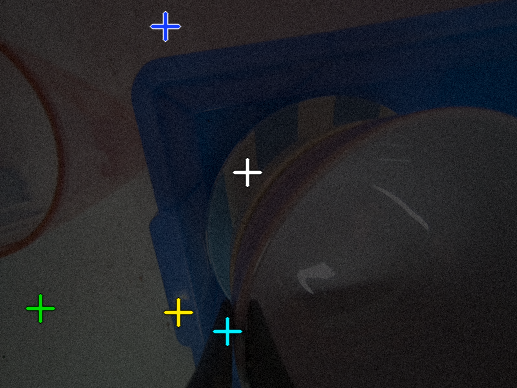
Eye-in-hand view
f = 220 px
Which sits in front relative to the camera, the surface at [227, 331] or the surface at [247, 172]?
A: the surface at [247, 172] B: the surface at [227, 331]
B
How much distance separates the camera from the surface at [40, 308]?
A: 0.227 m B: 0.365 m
A
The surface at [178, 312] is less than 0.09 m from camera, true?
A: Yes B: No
B
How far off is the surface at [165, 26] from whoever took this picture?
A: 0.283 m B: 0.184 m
B
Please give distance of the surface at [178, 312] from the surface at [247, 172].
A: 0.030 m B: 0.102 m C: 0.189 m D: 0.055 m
B
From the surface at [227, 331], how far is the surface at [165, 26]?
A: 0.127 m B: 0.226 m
B
